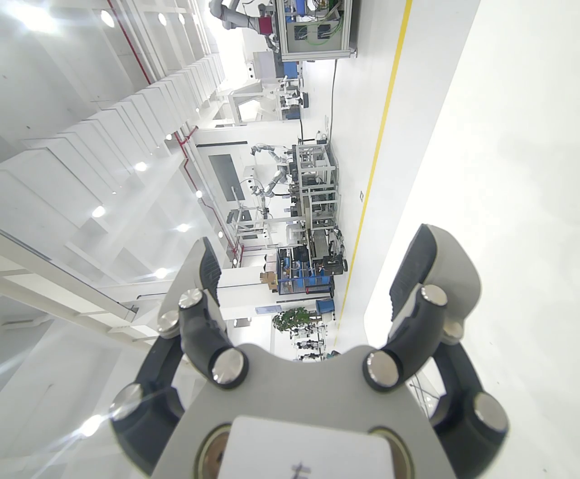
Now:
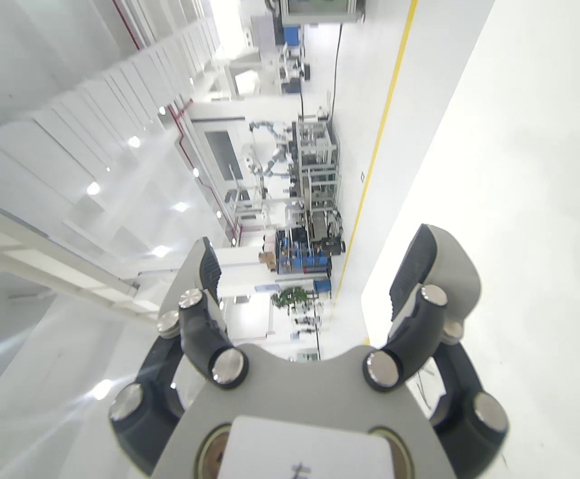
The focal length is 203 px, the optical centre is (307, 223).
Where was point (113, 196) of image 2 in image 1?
[117, 219]
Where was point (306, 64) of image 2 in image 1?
[305, 93]
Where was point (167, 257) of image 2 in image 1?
[167, 278]
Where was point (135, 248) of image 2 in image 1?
[136, 271]
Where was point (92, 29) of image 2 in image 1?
[107, 66]
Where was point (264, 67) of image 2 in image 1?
[266, 96]
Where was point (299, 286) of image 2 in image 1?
[301, 307]
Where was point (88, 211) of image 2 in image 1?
[91, 233]
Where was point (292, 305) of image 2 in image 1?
[295, 328]
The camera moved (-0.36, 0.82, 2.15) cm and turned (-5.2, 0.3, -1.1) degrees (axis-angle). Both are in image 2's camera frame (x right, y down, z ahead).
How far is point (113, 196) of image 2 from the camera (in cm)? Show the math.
Match in image 1: (117, 219)
Lens distortion: small
Without the rotation = (117, 219) rotated by (5.2, -0.3, 1.1) degrees = (114, 197)
Parallax in x = 114 - 113 = 1 px, too small to triangulate
Depth: about 390.3 cm
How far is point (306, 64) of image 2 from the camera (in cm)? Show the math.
Match in image 1: (305, 93)
Lens distortion: small
Without the rotation = (305, 93) rotated by (5.2, -0.3, 1.1) degrees = (307, 65)
Parallax in x = 307 - 306 = 1 px, too small to triangulate
Depth: about 513.0 cm
